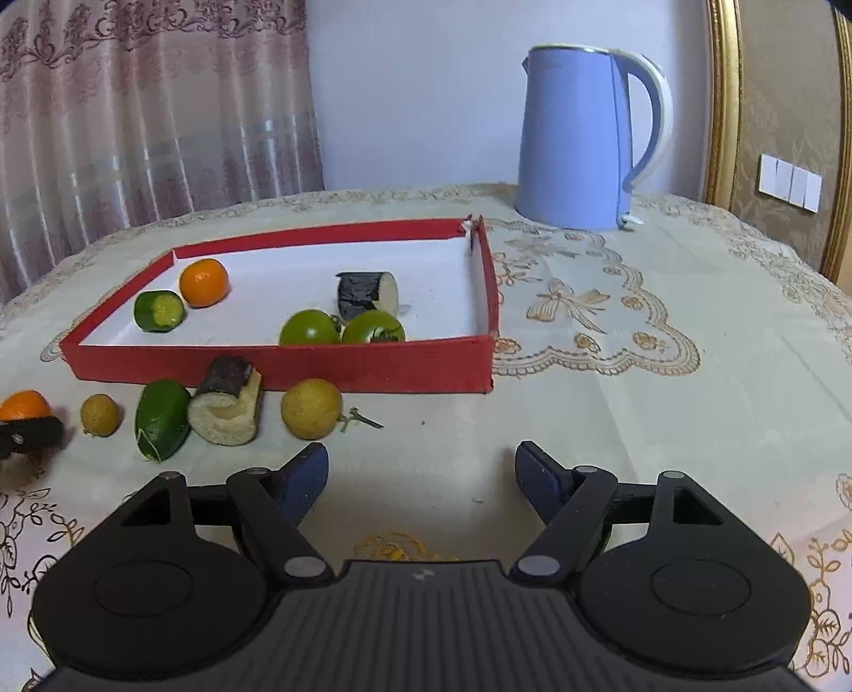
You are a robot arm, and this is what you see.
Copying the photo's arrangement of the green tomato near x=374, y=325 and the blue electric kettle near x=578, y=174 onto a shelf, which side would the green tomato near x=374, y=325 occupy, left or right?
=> left
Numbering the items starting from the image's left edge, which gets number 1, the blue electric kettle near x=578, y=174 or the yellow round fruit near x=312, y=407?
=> the yellow round fruit
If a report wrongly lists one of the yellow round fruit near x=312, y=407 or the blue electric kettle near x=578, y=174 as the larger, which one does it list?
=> the yellow round fruit
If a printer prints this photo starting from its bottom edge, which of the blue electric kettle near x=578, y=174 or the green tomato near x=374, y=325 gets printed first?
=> the green tomato
